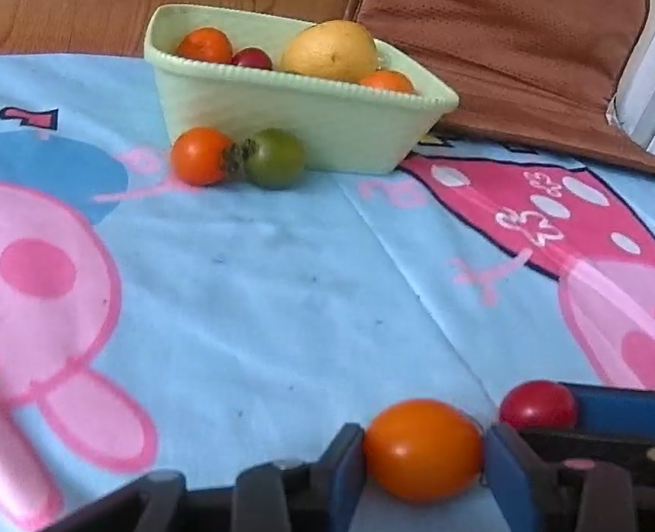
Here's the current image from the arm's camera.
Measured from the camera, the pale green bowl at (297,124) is 277 millimetres away.
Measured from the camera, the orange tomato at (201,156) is 251 millimetres away.
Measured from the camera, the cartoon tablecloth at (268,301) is 211 millimetres away.
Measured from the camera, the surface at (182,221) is 237 millimetres away.
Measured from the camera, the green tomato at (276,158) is 264 millimetres away.
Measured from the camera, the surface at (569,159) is 448 millimetres away.
